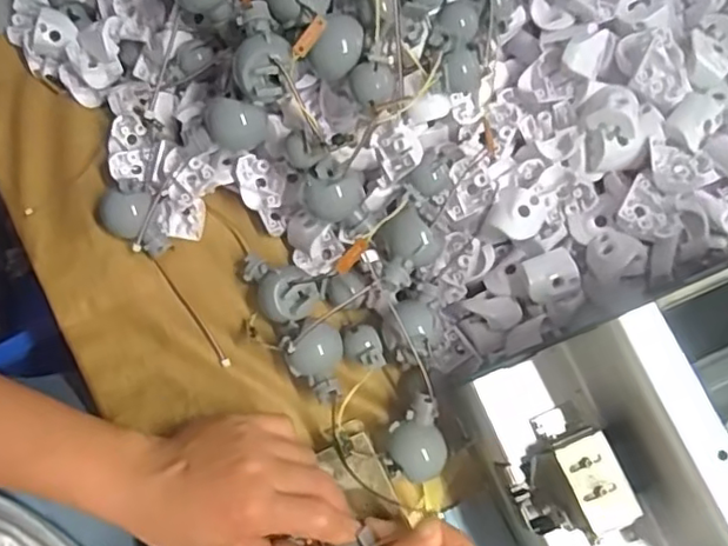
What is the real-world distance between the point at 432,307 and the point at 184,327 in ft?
0.537

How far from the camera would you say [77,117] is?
49.0 centimetres

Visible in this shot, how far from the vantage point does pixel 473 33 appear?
41.0 cm

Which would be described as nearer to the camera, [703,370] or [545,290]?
[703,370]

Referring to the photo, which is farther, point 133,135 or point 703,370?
point 133,135

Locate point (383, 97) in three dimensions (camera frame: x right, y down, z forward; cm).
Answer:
(1.1, -9.8, 38.7)

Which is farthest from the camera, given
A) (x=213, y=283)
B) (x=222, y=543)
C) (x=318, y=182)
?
(x=213, y=283)

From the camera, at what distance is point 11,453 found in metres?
0.344

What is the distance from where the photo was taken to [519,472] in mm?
366

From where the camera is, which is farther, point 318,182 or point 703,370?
point 318,182

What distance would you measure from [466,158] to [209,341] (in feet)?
0.659

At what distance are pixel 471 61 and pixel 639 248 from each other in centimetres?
14.6

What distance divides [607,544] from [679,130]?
0.780 ft

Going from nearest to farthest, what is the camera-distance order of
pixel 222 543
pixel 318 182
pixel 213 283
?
pixel 222 543 < pixel 318 182 < pixel 213 283

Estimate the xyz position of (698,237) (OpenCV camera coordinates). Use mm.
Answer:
(189, -20, 405)

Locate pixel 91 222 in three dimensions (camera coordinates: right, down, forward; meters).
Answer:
(-0.187, -0.034, 0.462)

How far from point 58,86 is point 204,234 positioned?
16.1cm

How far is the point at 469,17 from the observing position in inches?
15.95

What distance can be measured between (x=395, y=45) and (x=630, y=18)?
0.157 meters

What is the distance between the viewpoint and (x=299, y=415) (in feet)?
1.446

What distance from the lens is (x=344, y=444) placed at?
0.405 meters

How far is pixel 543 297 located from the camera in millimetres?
419

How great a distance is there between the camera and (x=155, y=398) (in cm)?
43.9
